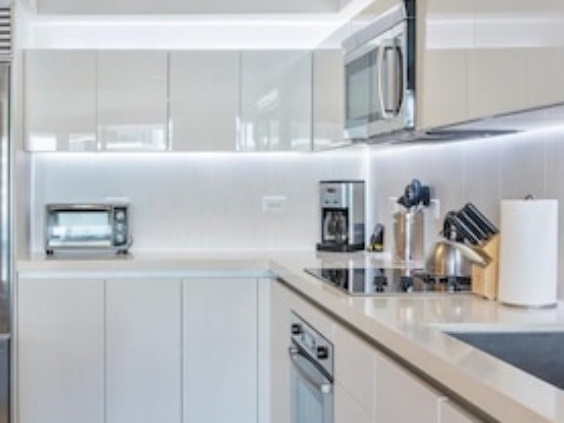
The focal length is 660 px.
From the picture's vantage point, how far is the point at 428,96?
2.32 meters

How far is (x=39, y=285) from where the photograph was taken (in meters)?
3.11

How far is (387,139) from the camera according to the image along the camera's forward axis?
276cm

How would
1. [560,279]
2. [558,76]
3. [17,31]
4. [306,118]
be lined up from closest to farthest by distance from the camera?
1. [558,76]
2. [560,279]
3. [17,31]
4. [306,118]

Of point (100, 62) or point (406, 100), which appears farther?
point (100, 62)

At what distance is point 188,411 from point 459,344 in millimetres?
1952

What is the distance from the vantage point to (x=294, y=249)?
399cm

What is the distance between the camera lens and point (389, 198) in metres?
3.69

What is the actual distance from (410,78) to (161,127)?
1.55m

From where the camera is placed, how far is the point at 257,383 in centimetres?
336

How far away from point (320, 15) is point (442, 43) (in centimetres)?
163

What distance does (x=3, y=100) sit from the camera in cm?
301

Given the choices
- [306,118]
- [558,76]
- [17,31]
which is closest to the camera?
[558,76]

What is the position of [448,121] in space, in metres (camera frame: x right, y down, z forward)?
(0.50, -0.28, 2.20)

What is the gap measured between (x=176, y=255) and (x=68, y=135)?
0.88m

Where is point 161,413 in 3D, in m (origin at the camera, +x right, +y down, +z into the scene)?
(-0.60, 1.00, 3.26)

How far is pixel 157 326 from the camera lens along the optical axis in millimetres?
3247

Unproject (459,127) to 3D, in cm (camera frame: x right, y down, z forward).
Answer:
(54, -27, 223)

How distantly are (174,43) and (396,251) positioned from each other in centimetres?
171

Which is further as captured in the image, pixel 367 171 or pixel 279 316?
pixel 367 171

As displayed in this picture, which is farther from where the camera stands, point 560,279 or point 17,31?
point 17,31

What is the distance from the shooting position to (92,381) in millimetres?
3174

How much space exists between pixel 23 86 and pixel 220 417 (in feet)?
6.44
